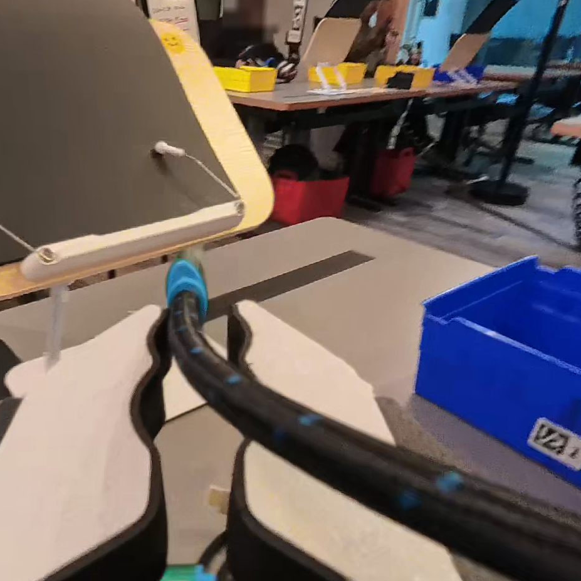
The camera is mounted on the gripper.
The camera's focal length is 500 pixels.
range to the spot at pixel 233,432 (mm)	451
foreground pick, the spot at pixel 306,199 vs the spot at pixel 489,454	spot at pixel 489,454
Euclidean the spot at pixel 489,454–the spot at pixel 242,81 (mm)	2535
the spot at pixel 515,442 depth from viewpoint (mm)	476
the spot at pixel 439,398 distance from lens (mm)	523
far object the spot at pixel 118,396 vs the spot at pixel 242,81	spot at pixel 242,81
